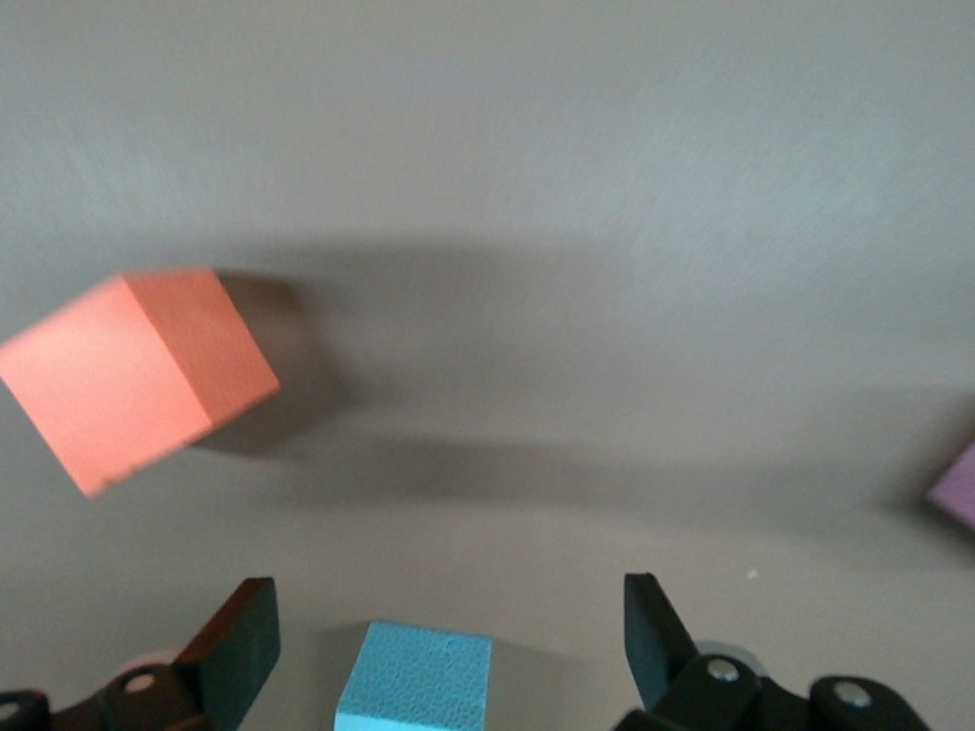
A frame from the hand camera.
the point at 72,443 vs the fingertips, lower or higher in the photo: Higher
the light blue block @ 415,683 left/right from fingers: Left by 2.1 cm
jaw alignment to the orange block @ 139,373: Left by 11.4 cm, up by 5.2 cm
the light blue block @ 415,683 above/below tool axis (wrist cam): Down by 8.5 cm
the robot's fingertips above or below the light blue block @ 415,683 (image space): Above
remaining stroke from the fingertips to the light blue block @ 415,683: 7.8 cm
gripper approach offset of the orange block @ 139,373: 5.2 cm
